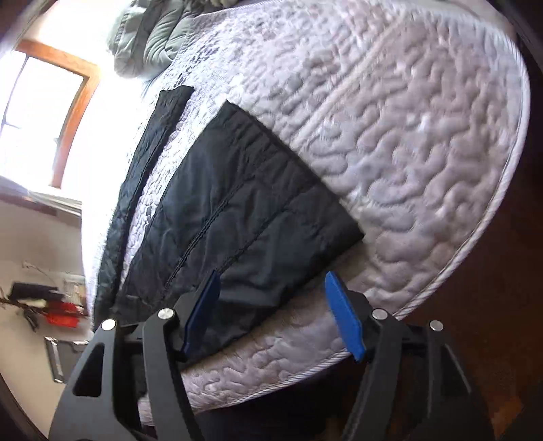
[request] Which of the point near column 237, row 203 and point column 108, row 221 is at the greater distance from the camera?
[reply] point column 108, row 221
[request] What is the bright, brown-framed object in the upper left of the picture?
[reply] A window
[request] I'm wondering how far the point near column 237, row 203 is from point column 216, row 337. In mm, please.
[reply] 139 millimetres
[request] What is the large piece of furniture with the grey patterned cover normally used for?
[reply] Sleeping or resting
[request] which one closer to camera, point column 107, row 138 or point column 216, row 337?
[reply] point column 216, row 337
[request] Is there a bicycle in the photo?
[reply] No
